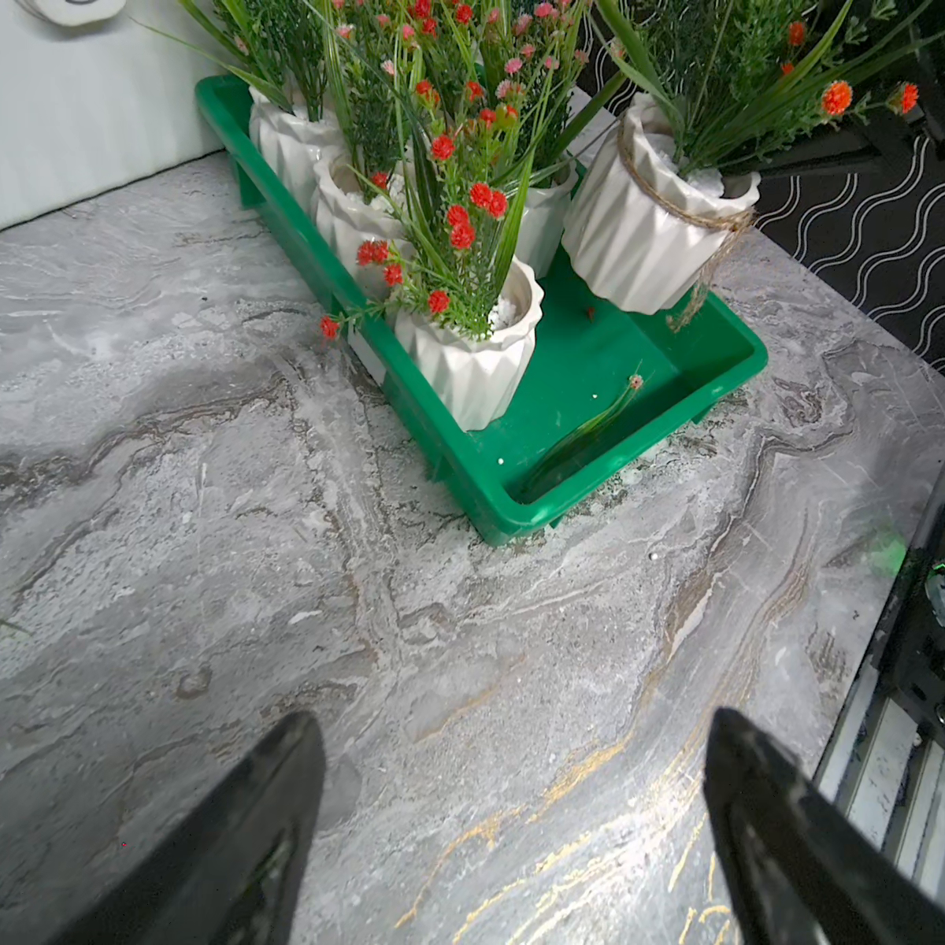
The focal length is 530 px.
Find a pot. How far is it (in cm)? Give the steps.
Position in the image: (636, 250)
Edges: (589, 171), (709, 257)
Size in pixels = √((709 − 589)² + (257 − 171)²) = 148 px
Physical size ≈ 8.2 cm
Depth = focal length × physical size / size in pixels = 530 × 8.2 / 148 = 29.4 cm
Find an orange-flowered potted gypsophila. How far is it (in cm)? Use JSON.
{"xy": [746, 73], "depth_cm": 24.6}
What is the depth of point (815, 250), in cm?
60.9
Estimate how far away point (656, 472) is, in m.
0.371
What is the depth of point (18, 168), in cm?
31.0
